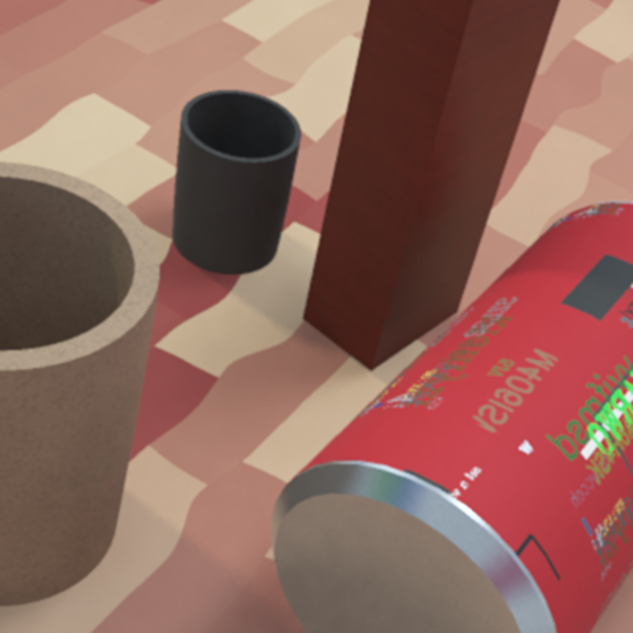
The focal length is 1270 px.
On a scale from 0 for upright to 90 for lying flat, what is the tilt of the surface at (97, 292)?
3 degrees
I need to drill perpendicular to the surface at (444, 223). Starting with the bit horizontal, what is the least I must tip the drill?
0 degrees
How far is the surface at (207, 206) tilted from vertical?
1 degree
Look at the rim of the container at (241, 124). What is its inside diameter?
0.029 m
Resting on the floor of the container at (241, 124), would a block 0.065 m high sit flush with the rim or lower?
no
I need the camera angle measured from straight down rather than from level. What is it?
48 degrees
